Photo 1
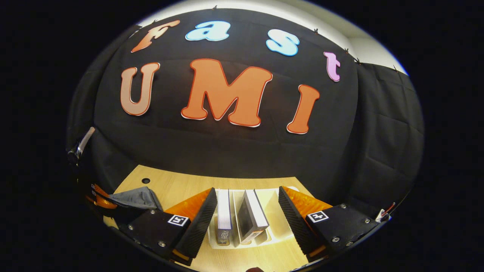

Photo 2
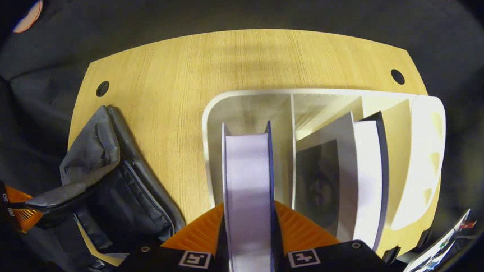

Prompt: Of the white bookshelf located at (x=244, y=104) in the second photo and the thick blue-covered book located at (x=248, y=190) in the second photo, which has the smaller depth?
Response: The thick blue-covered book is nearer.

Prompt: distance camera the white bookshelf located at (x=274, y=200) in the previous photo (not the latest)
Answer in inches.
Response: That's 15.6 in.

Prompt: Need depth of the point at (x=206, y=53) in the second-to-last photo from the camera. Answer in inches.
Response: 14.6 in, roughly.

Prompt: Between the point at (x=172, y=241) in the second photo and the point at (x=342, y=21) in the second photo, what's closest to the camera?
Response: The point at (x=172, y=241) in the second photo, I think.

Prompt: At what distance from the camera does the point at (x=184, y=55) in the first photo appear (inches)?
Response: Its depth is about 14.0 in.

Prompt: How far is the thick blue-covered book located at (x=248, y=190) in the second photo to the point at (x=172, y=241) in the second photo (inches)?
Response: I get 2.7 in.

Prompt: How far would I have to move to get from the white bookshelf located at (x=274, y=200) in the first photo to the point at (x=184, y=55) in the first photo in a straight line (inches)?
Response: Somewhere around 30.7 in.

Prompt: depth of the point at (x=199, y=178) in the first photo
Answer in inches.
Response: The point at (x=199, y=178) in the first photo sits about 25.2 in away.

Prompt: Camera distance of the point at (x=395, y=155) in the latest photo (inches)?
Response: That's 7.1 in.

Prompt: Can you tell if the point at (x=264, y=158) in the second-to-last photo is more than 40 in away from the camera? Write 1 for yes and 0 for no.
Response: 0

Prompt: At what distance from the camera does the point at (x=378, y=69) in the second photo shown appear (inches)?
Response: I'd estimate 13.4 in.

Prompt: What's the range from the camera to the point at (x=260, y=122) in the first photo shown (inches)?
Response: The point at (x=260, y=122) in the first photo shown sits about 21.5 in away.

